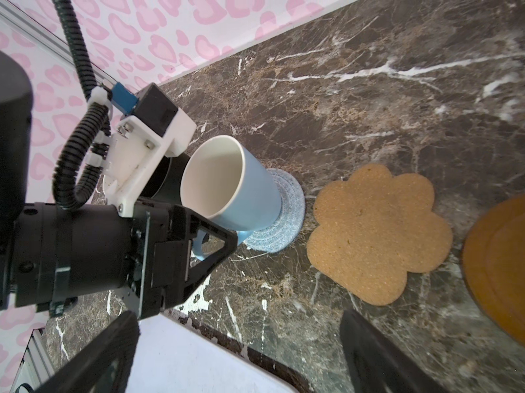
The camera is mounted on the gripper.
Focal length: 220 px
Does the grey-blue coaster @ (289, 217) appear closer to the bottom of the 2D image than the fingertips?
no
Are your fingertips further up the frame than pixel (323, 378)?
yes
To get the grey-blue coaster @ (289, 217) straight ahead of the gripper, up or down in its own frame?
down
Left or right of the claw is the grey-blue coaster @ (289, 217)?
right
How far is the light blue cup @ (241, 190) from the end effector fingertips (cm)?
11.3 centimeters
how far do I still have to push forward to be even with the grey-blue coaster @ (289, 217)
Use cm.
16.5 centimeters
